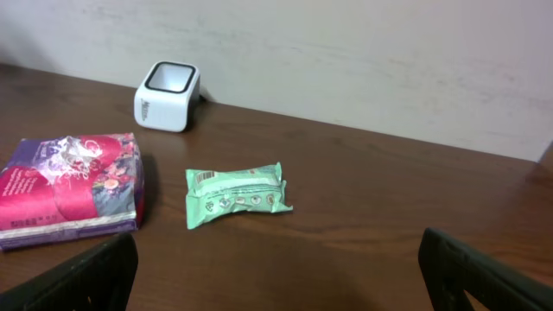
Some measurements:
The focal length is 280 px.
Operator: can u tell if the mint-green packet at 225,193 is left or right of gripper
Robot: left
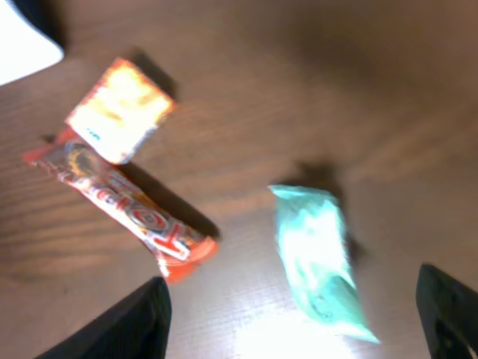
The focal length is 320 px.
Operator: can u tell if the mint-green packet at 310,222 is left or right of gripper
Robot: right
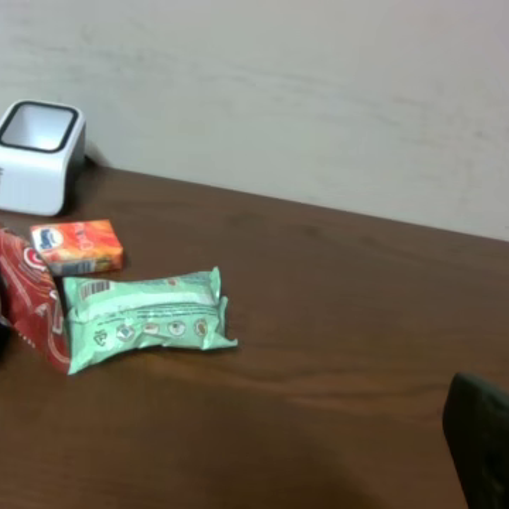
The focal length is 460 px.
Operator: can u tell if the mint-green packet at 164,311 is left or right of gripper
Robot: left
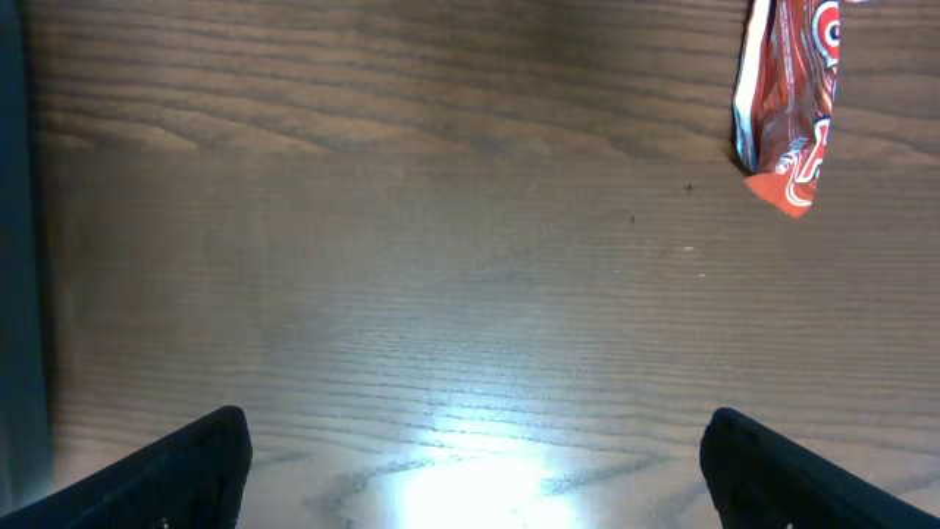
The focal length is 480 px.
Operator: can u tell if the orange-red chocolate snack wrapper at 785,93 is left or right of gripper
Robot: right
